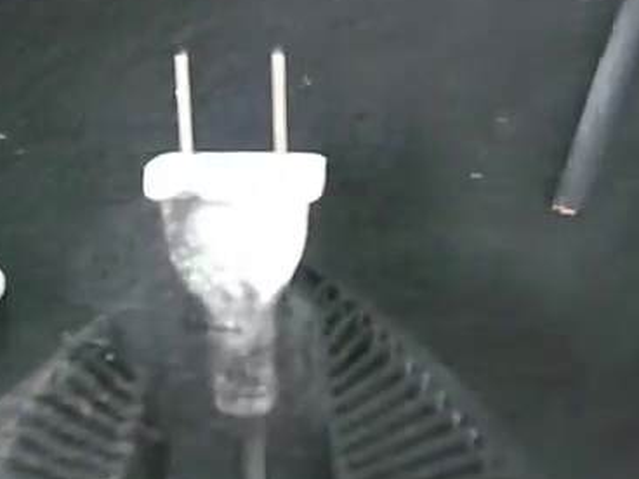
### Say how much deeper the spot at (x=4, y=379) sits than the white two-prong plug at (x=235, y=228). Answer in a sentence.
The distance from the camera to the spot at (x=4, y=379) minus the distance to the white two-prong plug at (x=235, y=228) comes out to 36 millimeters.

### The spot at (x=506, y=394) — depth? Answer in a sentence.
In this image, the depth of the spot at (x=506, y=394) is roughly 159 millimeters.

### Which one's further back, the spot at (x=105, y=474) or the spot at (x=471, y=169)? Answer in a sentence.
Depth comparison of the spot at (x=105, y=474) and the spot at (x=471, y=169): the farther is the spot at (x=471, y=169).

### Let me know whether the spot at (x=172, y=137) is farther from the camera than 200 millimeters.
No

